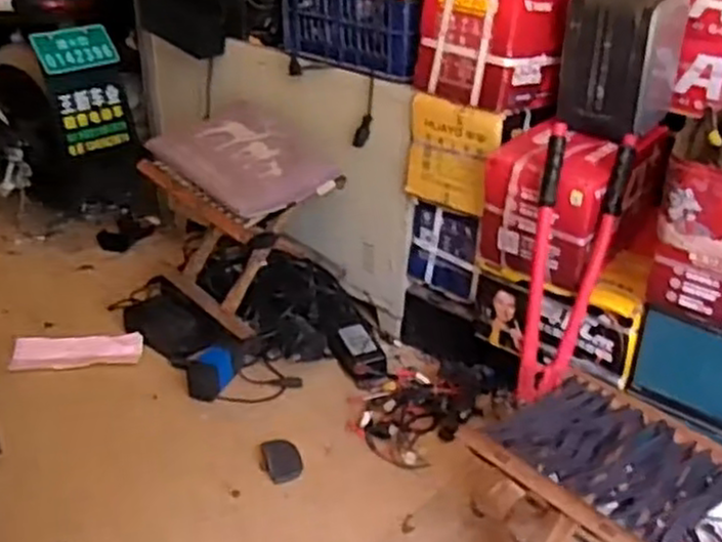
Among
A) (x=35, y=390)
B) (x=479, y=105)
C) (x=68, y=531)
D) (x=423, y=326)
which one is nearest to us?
(x=68, y=531)

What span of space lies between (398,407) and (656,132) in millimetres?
689

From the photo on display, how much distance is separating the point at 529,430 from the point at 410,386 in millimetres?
437

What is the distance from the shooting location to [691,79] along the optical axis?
1.34 m

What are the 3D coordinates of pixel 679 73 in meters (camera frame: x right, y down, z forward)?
(0.575, -0.357, 1.337)

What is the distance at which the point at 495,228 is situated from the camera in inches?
51.56

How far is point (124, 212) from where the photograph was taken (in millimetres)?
2292

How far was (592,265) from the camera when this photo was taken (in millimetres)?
1229

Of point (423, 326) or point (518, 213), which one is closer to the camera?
point (518, 213)

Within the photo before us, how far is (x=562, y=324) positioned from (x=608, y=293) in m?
0.11

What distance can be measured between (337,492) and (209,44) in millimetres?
1050

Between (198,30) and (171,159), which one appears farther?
(198,30)

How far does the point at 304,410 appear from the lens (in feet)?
4.74

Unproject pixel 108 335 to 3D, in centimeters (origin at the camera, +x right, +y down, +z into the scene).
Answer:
(-52.6, 13.5, 164.7)

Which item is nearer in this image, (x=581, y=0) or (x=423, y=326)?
(x=581, y=0)

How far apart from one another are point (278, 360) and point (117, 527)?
486mm

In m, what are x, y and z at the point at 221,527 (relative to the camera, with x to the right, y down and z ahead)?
(-0.214, 0.398, 1.207)

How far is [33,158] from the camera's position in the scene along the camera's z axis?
6.672 feet

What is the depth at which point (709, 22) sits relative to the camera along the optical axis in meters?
1.29

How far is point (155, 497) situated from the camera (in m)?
1.25

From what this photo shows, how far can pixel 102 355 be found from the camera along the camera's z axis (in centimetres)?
159.5

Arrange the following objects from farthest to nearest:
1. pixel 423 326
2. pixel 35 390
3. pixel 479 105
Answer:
1. pixel 423 326
2. pixel 35 390
3. pixel 479 105

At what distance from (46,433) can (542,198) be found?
0.93m
